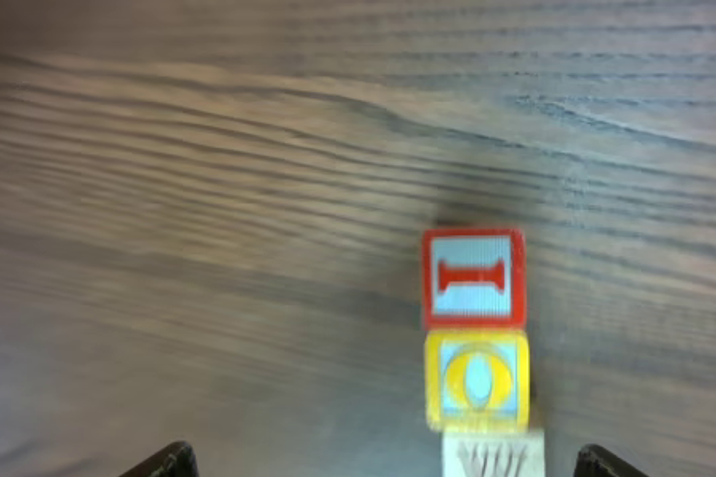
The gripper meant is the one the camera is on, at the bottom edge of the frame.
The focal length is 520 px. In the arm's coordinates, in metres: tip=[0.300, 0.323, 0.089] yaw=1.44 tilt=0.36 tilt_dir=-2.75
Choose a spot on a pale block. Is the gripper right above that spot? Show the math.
Pale block: at (494, 461)
Spot straight below the gripper: (422, 374)
Offset right in the picture ≈ 0.023 m
Offset up in the picture ≈ -0.026 m
Picture right, in the arm's axes = (cos(yaw), sin(yaw)) = (cos(1.44), sin(1.44)) = (0.130, 0.991)
Picture up, in the arm's axes = (-sin(yaw), cos(yaw)) = (-0.991, 0.130)
Move = offset right * picture right + offset up * picture up = 0.023 * (0.130, 0.991) + (-0.026) * (-0.991, 0.130) = (0.029, 0.019) m
Goal = tip + move = (0.300, 0.323) + (0.029, 0.019) = (0.329, 0.342) m
Length of the move = sqrt(0.029^2 + 0.019^2) = 0.035 m
Lined up (within 0.02 m)? 0.035 >= 0.02, so no
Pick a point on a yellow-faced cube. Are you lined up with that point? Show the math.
Yellow-faced cube: at (476, 358)
Spot straight below the gripper: (422, 374)
Offset right in the picture ≈ 0.016 m
Offset up in the picture ≈ 0.006 m
Picture right, in the arm's axes = (cos(yaw), sin(yaw)) = (cos(1.44), sin(1.44)) = (0.130, 0.991)
Picture up, in the arm's axes = (-sin(yaw), cos(yaw)) = (-0.991, 0.130)
Move = offset right * picture right + offset up * picture up = 0.016 * (0.130, 0.991) + 0.006 * (-0.991, 0.130) = (-0.004, 0.017) m
Goal = tip + move = (0.300, 0.323) + (-0.004, 0.017) = (0.296, 0.340) m
Length of the move = sqrt((-0.004)^2 + 0.017^2) = 0.017 m
Lined up (within 0.02 m)? 0.017 < 0.02, so yes
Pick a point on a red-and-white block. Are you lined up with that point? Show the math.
Red-and-white block: at (473, 256)
Spot straight below the gripper: (422, 374)
Offset right in the picture ≈ 0.014 m
Offset up in the picture ≈ 0.036 m
Picture right, in the arm's axes = (cos(yaw), sin(yaw)) = (cos(1.44), sin(1.44)) = (0.130, 0.991)
Picture up, in the arm's axes = (-sin(yaw), cos(yaw)) = (-0.991, 0.130)
Move = offset right * picture right + offset up * picture up = 0.014 * (0.130, 0.991) + 0.036 * (-0.991, 0.130) = (-0.034, 0.019) m
Goal = tip + move = (0.300, 0.323) + (-0.034, 0.019) = (0.266, 0.342) m
Length of the move = sqrt((-0.034)^2 + 0.019^2) = 0.039 m
Lined up (within 0.02 m)? 0.039 >= 0.02, so no
